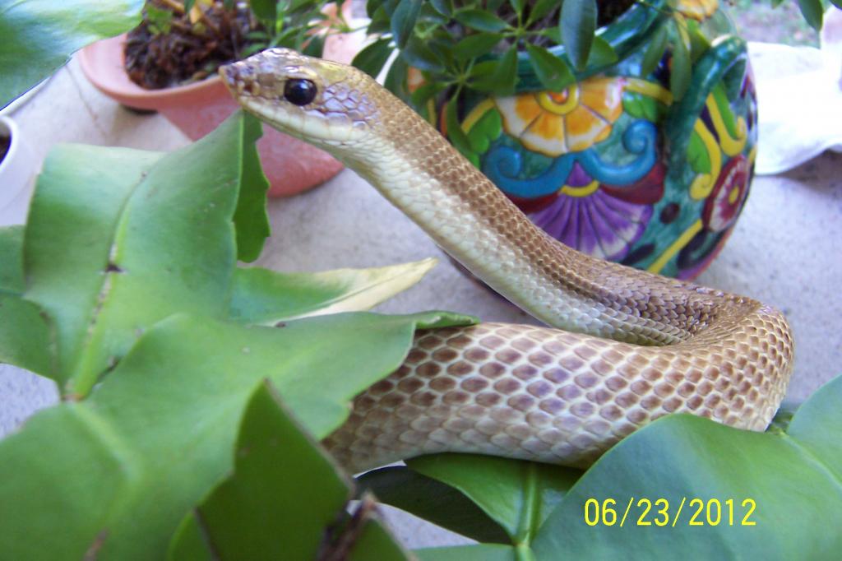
Prompt: Verify: width of the green leaf near (131, 243) > 5 centimeters? Reply YES or NO.
Response: YES

Prompt: How far into the scene is the clay flower pot near (215, 108), counting from the camera (cm)? Number only.
Response: 58.7

Prompt: Depth reading at the green leaf near (131, 243) (cm)? Number only.
Response: 26.6

